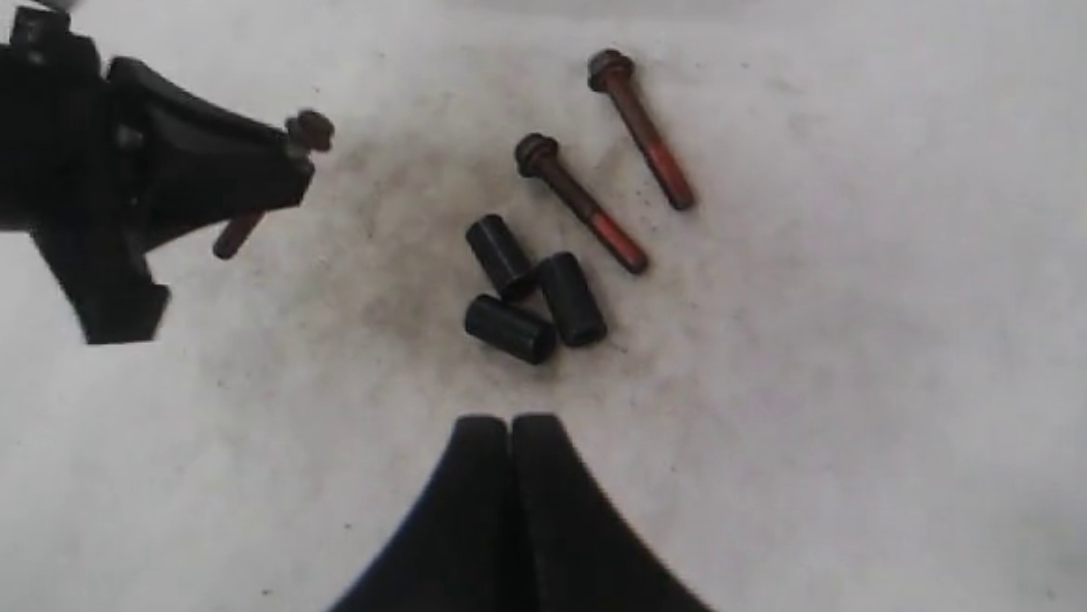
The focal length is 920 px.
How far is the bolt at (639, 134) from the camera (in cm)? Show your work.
Actual size ≈ 7.1 cm
Opposite edges: (602, 53), (673, 206)
Apparent size = √((673 − 602)² + (206 − 53)²) = 169 px
Depth = focal length × actual size ÷ apparent size = 920 × 7.1 ÷ 169 = 38.7 cm
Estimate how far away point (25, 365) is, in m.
0.513
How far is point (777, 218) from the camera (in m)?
0.338
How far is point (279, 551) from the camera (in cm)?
39.6
